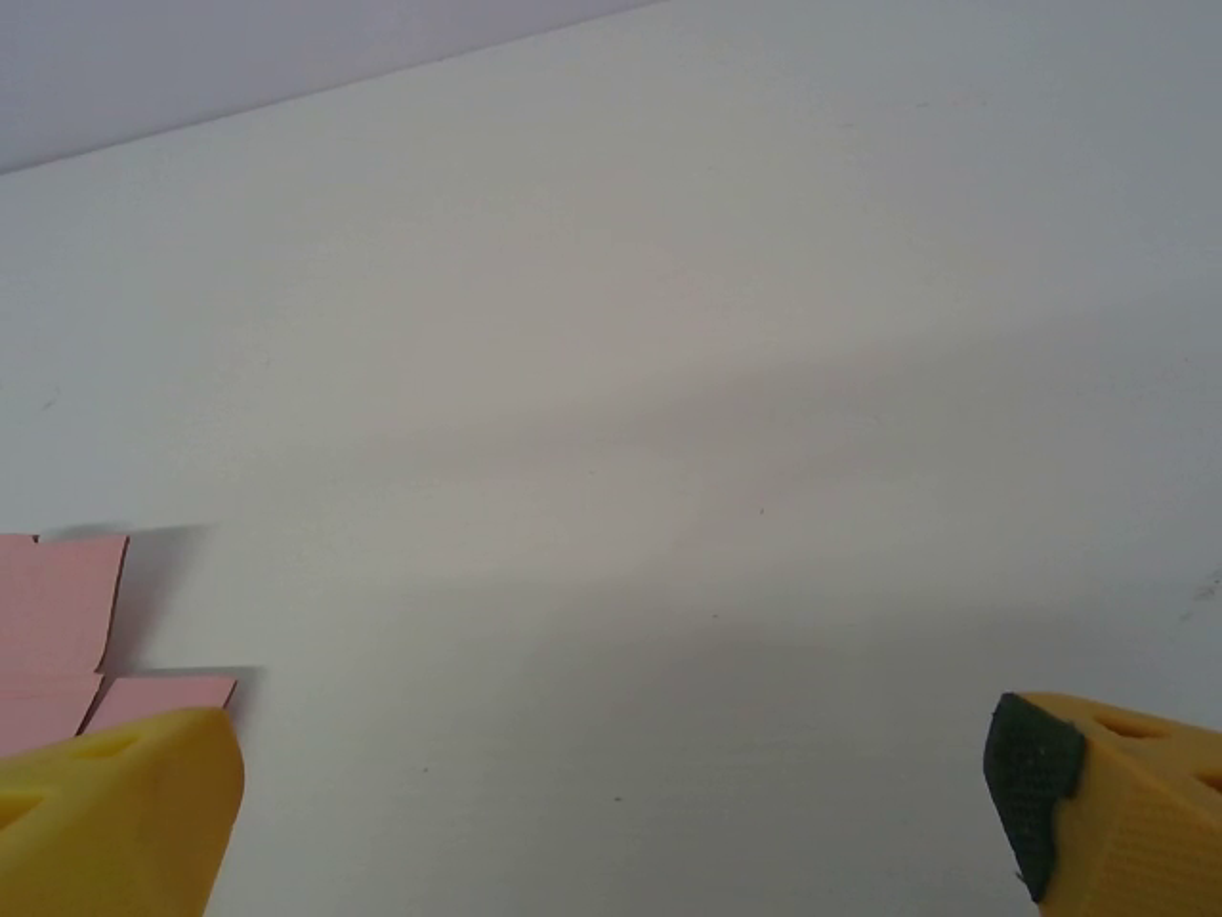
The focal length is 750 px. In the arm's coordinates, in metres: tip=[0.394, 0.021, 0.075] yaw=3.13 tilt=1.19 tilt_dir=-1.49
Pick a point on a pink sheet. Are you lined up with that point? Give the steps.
Pink sheet: pixel (138, 696)
Spot straight below the gripper: (688, 857)
Error right in the picture ~ -0.138 m
Error up in the picture ~ 0.042 m
Picture right, in the arm's axes = (cos(yaw), sin(yaw)) = (cos(3.13), sin(3.13)) = (-1.000, 0.012)
Picture up, in the arm's axes = (-sin(yaw), cos(yaw)) = (-0.012, -1.000)
Move = error right * picture right + error up * picture up = -0.138 * (-1.000, 0.012) + 0.042 * (-0.012, -1.000) = (0.137, -0.044) m
New position = tip + move = (0.394, 0.021) + (0.137, -0.044) = (0.531, -0.023) m
Length of the move = sqrt(0.137**2 + (-0.044)**2) = 0.144 m
Lined up (within 0.02 m)? 0.144 >= 0.02, so no
